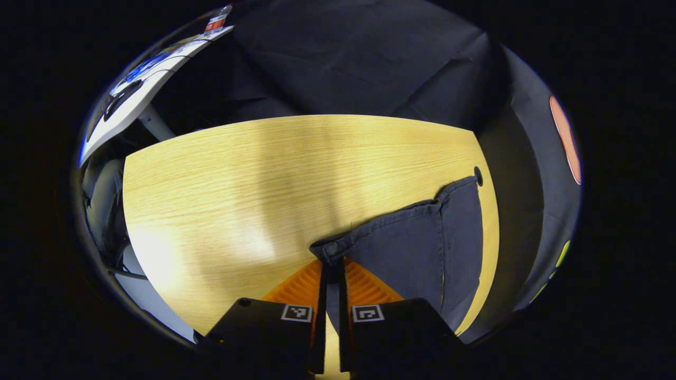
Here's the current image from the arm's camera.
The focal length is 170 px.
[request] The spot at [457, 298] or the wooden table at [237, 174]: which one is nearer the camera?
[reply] wooden table at [237, 174]
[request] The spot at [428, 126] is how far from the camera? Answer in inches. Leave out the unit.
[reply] 9.3
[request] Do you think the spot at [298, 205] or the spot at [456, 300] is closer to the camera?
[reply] spot at [298, 205]
